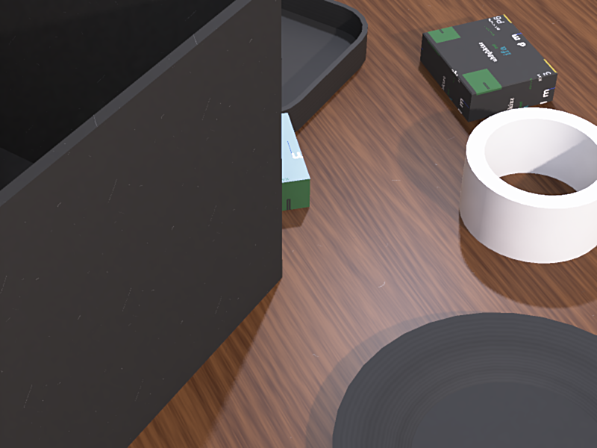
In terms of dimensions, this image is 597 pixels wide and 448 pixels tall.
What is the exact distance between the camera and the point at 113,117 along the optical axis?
52.4 cm

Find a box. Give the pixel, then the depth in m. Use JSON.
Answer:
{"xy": [487, 67], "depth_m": 0.872}

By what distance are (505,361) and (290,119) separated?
24.8 cm

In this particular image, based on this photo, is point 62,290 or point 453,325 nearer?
point 62,290

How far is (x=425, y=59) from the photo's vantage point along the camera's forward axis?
35.83 inches

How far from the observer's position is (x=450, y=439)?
66.2 centimetres

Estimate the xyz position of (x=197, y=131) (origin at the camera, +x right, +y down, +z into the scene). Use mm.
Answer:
(-50, -46, 591)

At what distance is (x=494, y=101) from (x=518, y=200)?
145mm

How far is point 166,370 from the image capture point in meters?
0.67

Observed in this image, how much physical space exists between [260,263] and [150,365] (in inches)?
4.18

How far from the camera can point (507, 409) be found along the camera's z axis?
0.68 meters

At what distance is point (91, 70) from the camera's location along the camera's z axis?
727mm

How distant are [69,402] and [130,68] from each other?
214 millimetres

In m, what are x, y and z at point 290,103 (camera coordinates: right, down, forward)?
(-0.006, -0.085, 0.842)

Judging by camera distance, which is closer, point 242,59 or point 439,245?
point 242,59

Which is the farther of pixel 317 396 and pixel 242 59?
pixel 317 396

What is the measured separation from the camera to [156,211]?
588 millimetres

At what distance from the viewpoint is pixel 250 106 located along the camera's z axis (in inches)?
24.77
